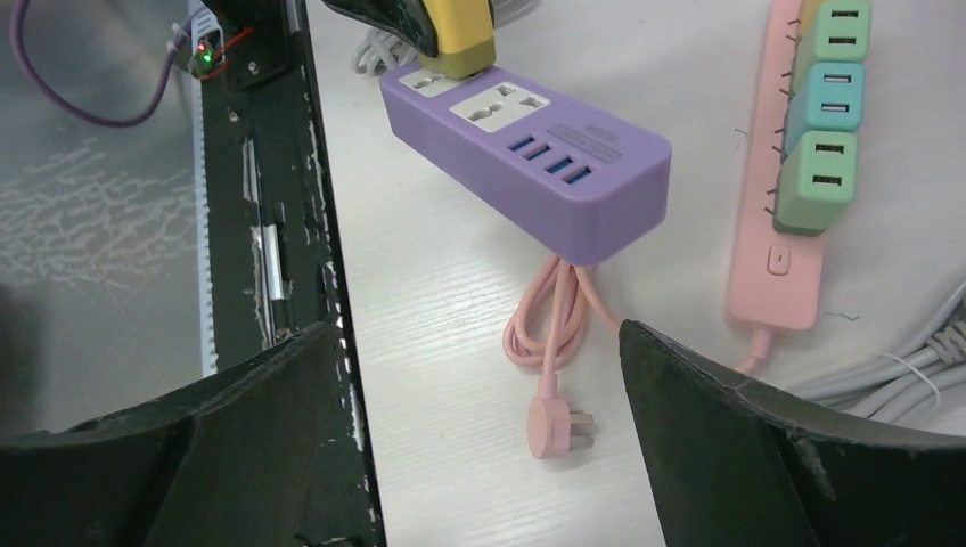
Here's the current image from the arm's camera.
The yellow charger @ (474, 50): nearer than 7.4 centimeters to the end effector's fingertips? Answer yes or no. no
